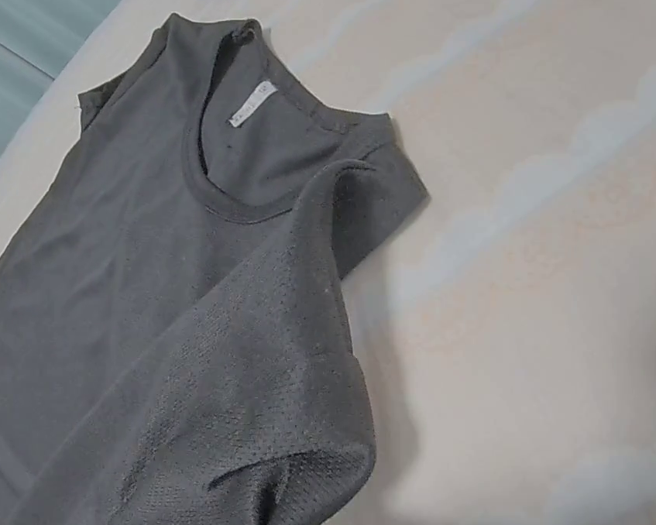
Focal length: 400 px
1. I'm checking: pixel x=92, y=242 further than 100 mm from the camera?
Yep
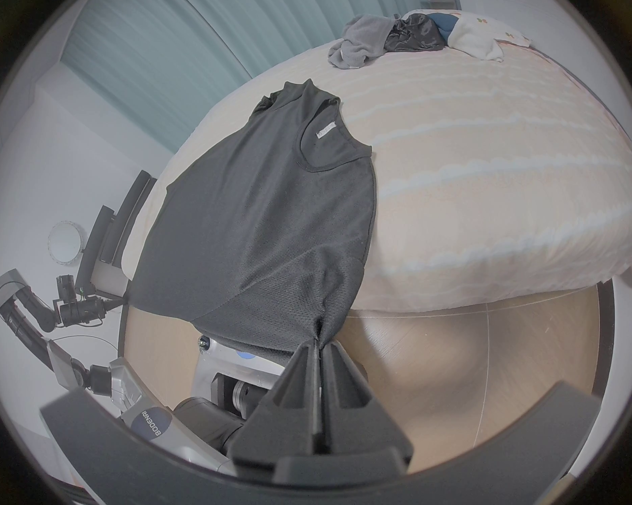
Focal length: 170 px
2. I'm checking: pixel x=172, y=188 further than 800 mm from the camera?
Nope
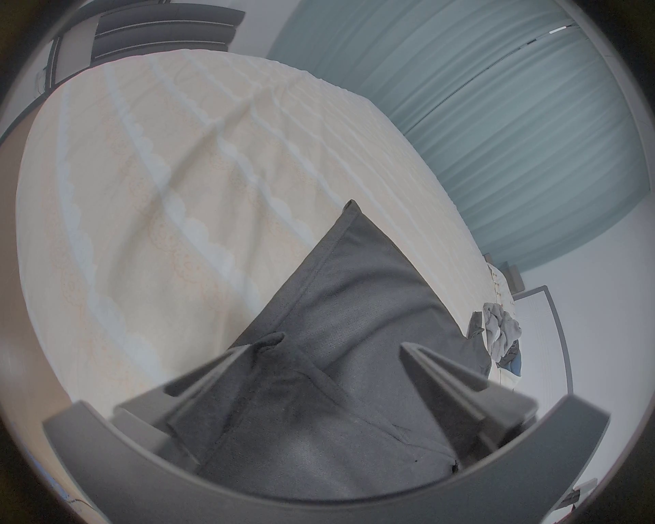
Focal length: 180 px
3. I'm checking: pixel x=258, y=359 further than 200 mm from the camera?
Nope
